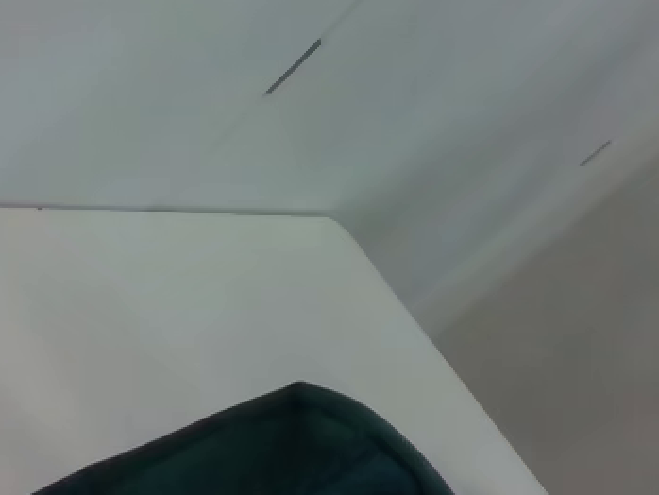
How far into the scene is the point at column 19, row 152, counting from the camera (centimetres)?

52.4 cm

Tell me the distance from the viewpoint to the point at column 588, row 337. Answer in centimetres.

161.1 cm

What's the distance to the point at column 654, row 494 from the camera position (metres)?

1.601 m

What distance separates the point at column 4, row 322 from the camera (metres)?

0.508 m

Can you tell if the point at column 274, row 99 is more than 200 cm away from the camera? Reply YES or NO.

NO

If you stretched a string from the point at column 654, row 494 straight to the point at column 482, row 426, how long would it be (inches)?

32.6 in

